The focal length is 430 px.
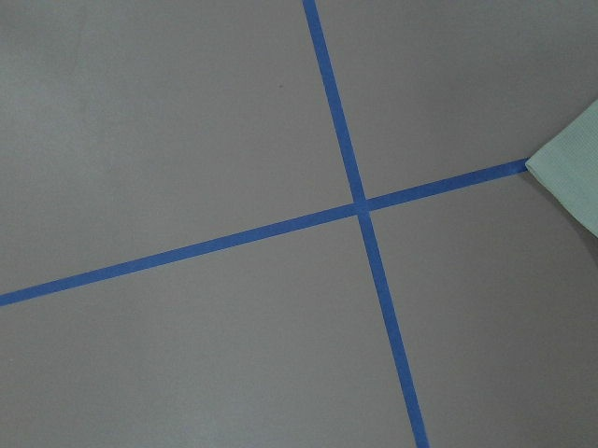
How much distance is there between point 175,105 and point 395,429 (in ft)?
1.08

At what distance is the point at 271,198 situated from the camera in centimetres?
36.6

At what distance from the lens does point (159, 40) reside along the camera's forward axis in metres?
0.38

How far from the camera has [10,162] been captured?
0.40 meters

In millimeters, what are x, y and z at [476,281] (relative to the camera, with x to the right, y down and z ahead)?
(141, 44, 346)

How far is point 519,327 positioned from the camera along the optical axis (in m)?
0.34

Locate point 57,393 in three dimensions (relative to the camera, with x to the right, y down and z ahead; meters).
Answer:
(-0.220, 0.152, 0.393)

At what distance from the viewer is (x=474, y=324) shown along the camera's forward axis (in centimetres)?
34.7

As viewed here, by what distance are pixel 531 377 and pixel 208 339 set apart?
26.4 centimetres

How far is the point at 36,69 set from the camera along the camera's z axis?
39.2cm

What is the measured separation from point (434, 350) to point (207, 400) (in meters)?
0.20

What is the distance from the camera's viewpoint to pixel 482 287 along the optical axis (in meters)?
0.35

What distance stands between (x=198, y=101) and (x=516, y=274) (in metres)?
0.30

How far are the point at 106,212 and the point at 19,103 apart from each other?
0.433 ft

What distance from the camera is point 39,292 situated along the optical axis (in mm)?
393

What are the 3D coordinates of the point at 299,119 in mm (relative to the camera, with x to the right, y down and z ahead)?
(0, -90, 362)

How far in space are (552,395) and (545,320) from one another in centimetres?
6.0

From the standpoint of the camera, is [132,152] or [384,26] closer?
[384,26]

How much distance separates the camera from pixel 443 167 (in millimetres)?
348

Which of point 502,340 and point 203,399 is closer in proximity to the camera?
point 502,340
